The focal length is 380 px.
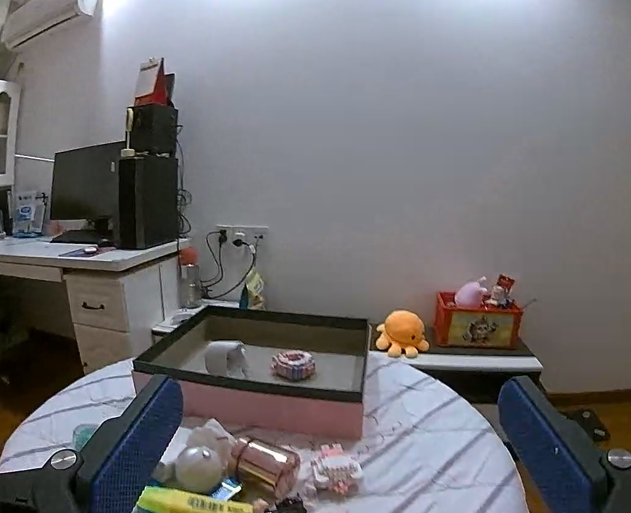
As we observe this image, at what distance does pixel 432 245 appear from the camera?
4.857 ft

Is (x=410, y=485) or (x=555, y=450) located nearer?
(x=555, y=450)

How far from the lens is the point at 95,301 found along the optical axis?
46.83 inches

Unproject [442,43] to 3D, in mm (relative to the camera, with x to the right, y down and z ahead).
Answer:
(515, -895, 1333)

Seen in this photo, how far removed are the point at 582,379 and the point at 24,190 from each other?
3358mm

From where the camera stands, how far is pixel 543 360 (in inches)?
57.69

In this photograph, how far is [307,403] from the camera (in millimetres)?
371

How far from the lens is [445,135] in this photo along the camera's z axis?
1.40 m

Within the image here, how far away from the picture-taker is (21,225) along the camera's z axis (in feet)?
5.91

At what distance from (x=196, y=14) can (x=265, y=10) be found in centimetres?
35.6

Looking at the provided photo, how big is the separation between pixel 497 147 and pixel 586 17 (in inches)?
35.02

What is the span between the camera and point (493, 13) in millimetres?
1263

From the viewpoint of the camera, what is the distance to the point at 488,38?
1291 mm

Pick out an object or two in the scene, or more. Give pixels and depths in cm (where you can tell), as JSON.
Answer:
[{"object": "round table", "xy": [407, 466], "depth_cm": 31.9}, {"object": "shiny copper-coloured can", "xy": [267, 466], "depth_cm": 28.2}, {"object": "little pink brick model", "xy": [340, 470], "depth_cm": 28.9}, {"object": "yellow highlighter", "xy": [199, 507], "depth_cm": 23.3}, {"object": "patterned ring", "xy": [292, 364]}, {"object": "round silvery ball", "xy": [197, 466], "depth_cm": 27.1}]

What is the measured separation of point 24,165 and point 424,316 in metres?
2.50

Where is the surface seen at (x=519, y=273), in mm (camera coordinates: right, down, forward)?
(858, 67, 1432)

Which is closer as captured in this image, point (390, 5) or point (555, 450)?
point (555, 450)

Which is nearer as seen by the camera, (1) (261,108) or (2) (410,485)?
(2) (410,485)
